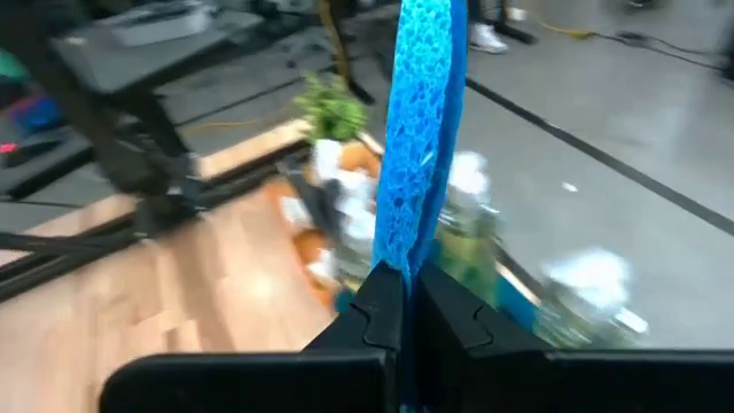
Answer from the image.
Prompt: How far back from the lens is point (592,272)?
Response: It's roughly 21.2 cm from the lens.

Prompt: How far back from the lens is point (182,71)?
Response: It's roughly 93.7 cm from the lens.

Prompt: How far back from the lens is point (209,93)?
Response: It's roughly 316.5 cm from the lens.

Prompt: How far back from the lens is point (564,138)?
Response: It's roughly 200.7 cm from the lens.

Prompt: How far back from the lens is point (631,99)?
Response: It's roughly 214.8 cm from the lens.

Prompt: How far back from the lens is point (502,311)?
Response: It's roughly 44.2 cm from the lens.

